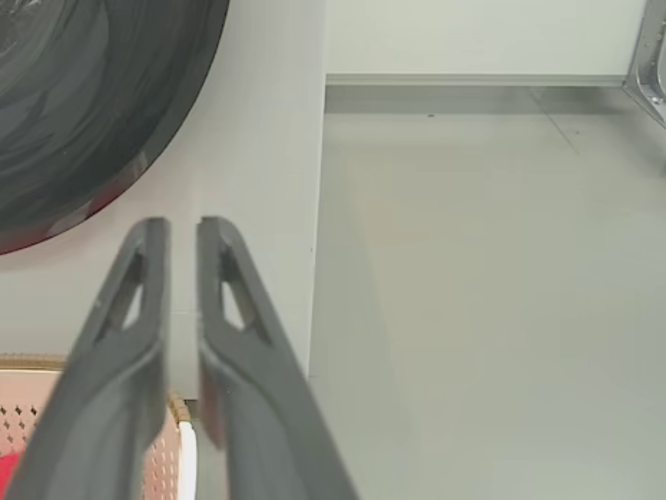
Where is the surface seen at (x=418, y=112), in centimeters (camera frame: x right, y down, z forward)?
(14.0, -23.3, 121.9)

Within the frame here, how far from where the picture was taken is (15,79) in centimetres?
42.2

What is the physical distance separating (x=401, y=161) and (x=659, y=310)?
416 mm

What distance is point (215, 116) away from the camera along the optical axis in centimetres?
46.0

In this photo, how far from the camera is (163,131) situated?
0.421m

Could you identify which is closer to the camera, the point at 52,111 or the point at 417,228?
the point at 52,111

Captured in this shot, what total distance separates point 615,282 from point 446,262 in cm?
17.7

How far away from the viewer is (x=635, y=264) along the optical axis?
0.859 m

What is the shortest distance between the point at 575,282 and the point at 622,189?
9.61 inches

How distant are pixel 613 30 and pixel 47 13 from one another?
2.942 ft

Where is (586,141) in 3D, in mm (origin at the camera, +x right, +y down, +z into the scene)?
(374, -166, 1130)

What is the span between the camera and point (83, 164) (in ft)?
1.409

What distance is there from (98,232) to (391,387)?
319mm

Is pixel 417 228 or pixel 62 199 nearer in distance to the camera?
pixel 62 199

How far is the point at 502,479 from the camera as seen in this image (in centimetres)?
59.8

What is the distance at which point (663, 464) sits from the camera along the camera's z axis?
2.035 feet

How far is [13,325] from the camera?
0.539 m

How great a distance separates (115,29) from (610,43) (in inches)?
34.91

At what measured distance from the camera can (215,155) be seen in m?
0.476

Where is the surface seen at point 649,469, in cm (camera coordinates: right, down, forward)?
(24.8, 17.4, 61.4)
